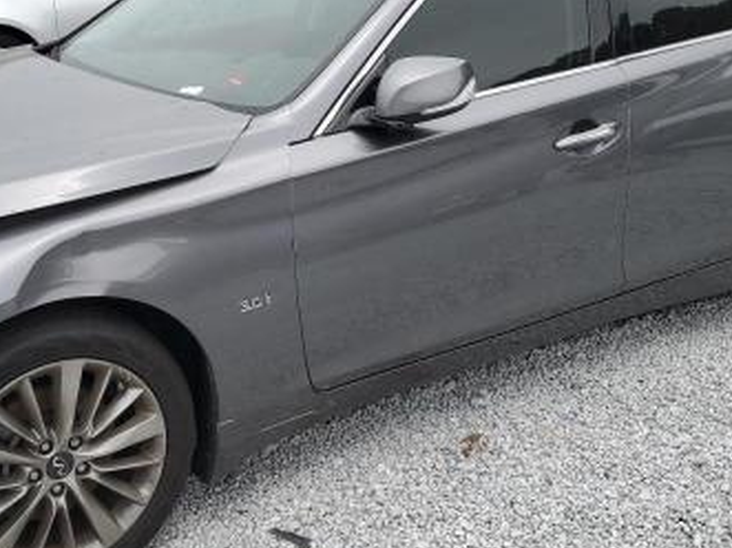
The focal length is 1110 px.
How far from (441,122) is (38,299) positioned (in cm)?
129

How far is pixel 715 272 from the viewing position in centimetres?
409

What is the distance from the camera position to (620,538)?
125 inches

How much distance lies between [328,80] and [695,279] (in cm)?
166

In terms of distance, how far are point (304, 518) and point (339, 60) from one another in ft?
4.34

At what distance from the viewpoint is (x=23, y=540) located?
2798 mm

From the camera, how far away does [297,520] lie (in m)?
3.24

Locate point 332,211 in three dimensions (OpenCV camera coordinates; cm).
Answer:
(-9, -17, 304)

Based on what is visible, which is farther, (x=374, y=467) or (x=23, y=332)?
(x=374, y=467)

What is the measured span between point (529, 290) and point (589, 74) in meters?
0.72

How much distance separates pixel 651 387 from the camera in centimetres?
401

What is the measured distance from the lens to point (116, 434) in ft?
9.27

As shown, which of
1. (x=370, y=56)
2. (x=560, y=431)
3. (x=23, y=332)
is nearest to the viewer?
(x=23, y=332)

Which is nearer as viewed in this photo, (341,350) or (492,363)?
(341,350)

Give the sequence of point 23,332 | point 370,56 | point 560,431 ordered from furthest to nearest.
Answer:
point 560,431 → point 370,56 → point 23,332

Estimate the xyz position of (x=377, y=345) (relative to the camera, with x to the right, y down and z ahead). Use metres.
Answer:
(0.03, 0.21, 3.23)

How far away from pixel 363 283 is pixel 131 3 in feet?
5.35

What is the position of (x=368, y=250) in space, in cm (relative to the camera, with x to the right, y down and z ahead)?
(0, -7, 312)

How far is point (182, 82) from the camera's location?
3.35 metres

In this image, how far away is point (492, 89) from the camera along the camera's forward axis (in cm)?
338

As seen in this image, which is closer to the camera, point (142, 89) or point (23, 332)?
point (23, 332)

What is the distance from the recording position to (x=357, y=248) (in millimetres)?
3104

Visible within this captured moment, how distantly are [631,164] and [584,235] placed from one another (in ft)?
0.95
